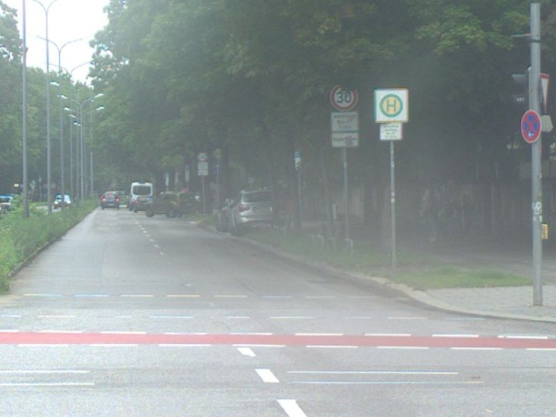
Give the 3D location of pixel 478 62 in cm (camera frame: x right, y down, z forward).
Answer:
(401, -291, 5037)

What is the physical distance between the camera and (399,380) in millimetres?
19973

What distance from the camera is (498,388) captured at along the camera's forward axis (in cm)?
1920

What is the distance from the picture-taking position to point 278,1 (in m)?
51.9

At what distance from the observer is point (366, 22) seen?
48.7m

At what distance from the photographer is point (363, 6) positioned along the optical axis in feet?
153

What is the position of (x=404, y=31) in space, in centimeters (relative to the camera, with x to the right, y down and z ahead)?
(249, -347, 4959)

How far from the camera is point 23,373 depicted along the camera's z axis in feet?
67.3

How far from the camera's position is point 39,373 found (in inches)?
807

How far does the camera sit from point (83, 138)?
1984 inches

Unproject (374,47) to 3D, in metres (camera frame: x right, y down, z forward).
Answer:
(1.81, -3.00, 46.99)

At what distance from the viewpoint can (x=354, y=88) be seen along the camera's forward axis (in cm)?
5414
